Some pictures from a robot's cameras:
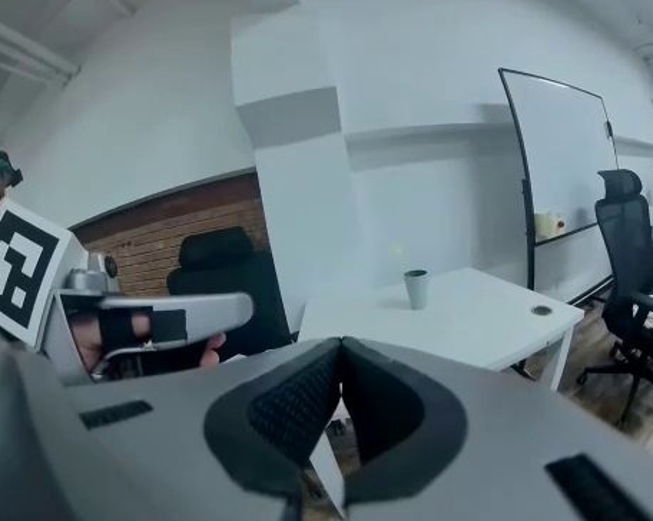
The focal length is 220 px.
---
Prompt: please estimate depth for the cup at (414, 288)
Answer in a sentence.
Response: The camera is 0.665 m from the cup at (414, 288).

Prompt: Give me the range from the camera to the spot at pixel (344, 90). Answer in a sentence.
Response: Its depth is about 0.818 m.

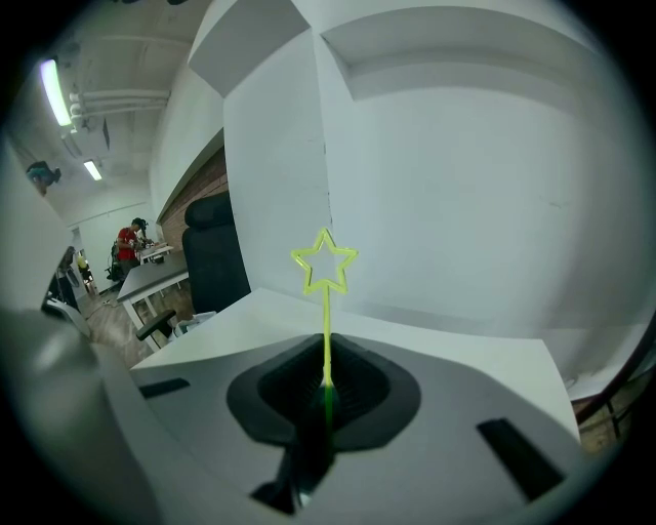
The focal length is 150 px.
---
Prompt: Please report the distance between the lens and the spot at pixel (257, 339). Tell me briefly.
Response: About 0.293 m from the camera.

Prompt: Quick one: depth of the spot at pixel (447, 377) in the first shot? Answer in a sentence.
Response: It's 0.063 m away.

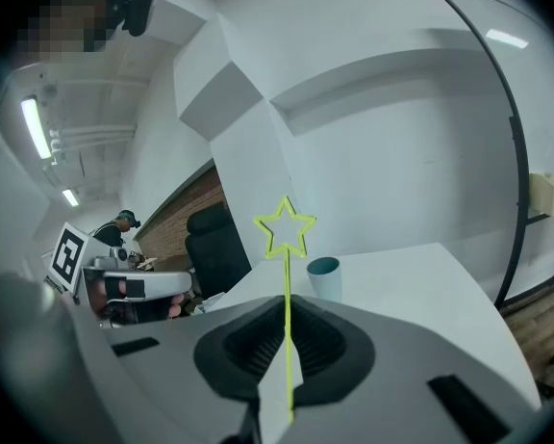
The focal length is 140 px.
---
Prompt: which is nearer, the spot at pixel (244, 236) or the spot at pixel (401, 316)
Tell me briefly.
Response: The spot at pixel (401, 316), by the look of it.

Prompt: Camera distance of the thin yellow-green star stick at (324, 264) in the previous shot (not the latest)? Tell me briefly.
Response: Estimated at 0.350 m.

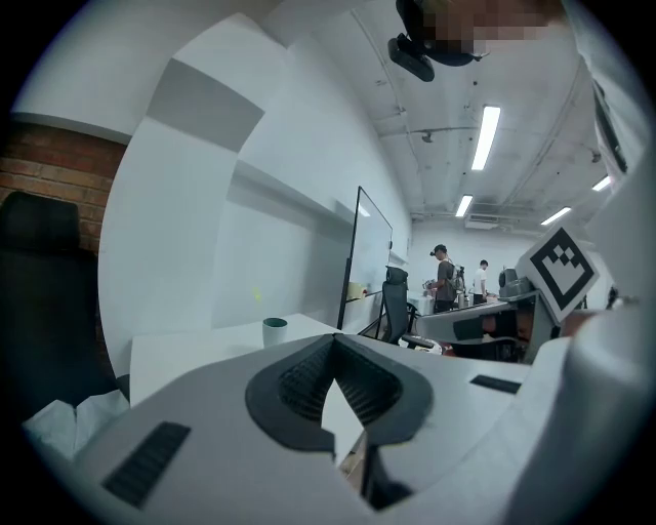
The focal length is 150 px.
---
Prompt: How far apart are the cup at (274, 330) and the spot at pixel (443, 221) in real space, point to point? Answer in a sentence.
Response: They're about 5.448 m apart.

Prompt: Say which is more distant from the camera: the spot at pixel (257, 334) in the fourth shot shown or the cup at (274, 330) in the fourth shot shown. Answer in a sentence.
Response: It would be the spot at pixel (257, 334) in the fourth shot shown.

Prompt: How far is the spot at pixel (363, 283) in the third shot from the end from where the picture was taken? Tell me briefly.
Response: Maybe 0.519 m.

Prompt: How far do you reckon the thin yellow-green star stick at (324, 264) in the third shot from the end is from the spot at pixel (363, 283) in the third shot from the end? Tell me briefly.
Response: About 0.224 m.

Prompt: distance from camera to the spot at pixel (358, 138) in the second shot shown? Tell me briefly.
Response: Close to 0.363 m.

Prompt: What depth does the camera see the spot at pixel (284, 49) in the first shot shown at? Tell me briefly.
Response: Around 0.625 m.

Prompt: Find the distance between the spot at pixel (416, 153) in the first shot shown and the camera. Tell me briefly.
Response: 0.994 m.

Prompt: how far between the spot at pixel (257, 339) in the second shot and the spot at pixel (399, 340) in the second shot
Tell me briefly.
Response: Looks like 0.289 m.

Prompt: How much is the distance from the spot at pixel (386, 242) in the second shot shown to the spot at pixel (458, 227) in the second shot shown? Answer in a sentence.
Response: My estimate is 0.199 m.

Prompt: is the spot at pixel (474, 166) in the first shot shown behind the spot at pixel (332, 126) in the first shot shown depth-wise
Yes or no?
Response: Yes

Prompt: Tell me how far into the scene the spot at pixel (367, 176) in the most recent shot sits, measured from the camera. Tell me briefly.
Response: Somewhere near 1.615 m.

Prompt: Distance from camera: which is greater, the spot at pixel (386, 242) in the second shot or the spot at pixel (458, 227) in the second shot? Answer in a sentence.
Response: The spot at pixel (386, 242) in the second shot is further.

